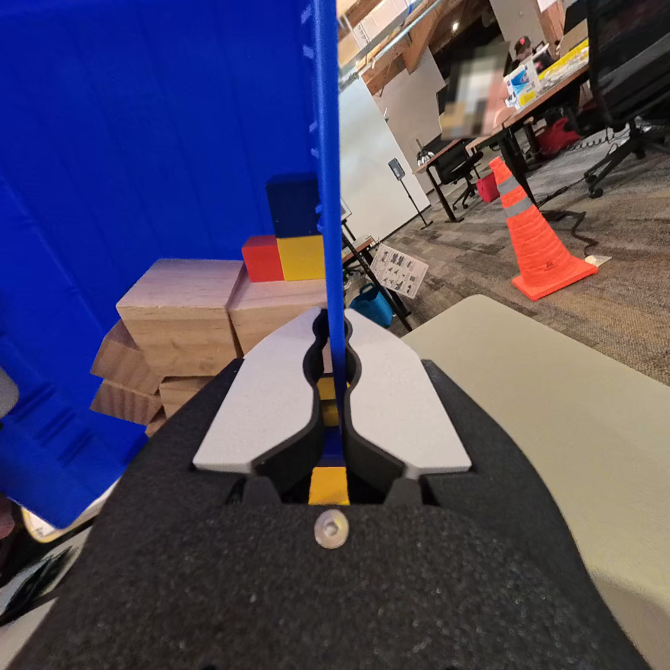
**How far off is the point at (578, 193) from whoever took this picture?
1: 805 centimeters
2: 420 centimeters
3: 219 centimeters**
3: 219 centimeters

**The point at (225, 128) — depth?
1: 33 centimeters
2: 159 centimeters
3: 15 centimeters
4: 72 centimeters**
3: 15 centimeters

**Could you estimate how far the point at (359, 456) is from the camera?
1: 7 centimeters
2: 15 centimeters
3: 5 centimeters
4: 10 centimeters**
1: 7 centimeters

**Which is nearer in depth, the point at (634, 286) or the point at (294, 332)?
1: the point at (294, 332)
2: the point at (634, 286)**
1: the point at (294, 332)

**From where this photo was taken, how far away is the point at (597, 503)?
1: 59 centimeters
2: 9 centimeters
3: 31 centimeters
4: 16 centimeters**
4: 16 centimeters

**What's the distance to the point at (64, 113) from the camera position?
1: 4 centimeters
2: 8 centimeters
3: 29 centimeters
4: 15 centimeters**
4: 15 centimeters

